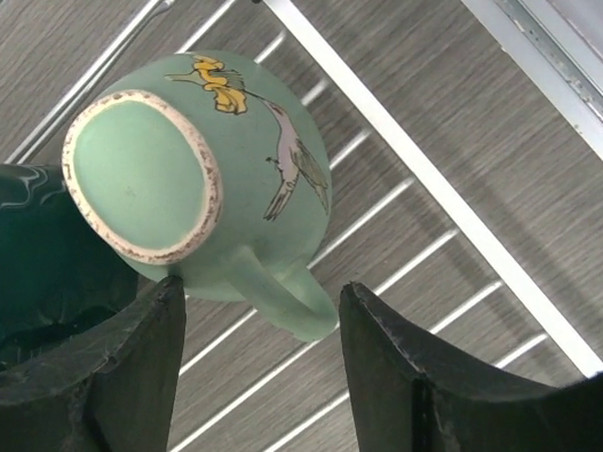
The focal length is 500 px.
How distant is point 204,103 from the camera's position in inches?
4.95

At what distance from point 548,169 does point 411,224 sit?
0.06 meters

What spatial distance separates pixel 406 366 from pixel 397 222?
14.6cm

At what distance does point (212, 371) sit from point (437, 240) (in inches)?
4.95

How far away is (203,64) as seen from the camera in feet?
0.46

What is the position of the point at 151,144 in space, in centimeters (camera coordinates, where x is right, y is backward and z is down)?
(-3.6, -11.8, -2.0)

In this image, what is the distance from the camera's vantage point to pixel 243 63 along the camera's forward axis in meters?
0.16

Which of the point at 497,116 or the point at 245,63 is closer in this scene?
the point at 245,63

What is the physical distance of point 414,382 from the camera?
0.07 metres

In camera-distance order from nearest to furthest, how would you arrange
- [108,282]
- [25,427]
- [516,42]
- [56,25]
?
[25,427]
[108,282]
[516,42]
[56,25]

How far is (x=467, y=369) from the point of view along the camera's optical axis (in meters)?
0.08

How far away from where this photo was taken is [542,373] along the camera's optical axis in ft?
0.72

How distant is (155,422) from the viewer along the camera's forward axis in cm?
10.4

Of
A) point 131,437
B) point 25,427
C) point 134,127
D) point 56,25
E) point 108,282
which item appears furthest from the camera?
point 56,25

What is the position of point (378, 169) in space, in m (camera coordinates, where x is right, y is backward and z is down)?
(0.034, -0.224, -0.025)

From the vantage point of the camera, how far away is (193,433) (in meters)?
0.25

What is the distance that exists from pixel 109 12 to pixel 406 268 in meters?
0.19

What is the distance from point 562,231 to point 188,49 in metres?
0.19

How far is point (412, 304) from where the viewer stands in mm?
226

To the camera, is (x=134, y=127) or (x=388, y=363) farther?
(x=134, y=127)

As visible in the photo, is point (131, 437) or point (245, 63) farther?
point (245, 63)

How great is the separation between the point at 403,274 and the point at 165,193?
0.14m

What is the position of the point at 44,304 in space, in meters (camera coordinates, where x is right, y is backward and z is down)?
(-0.080, -0.147, 0.024)
